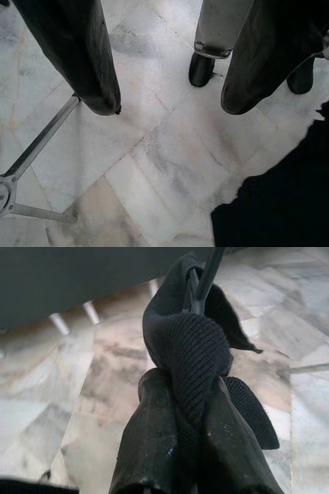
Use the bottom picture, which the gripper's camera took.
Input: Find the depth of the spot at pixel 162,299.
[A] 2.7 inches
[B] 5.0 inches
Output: B
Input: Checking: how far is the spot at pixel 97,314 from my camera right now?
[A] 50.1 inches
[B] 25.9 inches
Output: A
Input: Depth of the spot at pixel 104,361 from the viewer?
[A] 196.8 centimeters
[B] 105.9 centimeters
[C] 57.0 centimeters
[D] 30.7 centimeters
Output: B
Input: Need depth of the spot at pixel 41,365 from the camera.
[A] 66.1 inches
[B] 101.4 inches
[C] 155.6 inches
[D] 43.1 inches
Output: D
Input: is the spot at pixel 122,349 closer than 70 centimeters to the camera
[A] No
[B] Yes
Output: A
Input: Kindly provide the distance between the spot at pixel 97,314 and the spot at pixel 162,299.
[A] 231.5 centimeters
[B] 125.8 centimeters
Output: B
